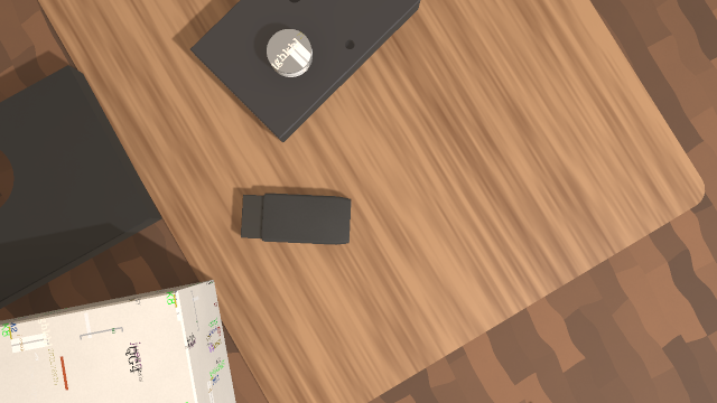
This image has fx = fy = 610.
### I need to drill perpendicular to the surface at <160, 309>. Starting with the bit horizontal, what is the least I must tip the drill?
90°.

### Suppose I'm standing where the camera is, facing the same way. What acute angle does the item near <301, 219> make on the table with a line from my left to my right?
3°.

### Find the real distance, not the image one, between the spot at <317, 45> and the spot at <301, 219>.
84 mm.

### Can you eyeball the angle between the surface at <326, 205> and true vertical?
90°.

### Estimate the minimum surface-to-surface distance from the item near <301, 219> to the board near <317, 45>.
26 mm.

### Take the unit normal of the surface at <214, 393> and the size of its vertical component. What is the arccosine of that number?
90°.

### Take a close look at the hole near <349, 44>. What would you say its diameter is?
5 mm.

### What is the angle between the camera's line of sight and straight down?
3°.

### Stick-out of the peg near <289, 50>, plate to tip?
8 mm.

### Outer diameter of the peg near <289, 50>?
21 mm.

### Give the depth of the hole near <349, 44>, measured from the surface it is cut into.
3 mm.

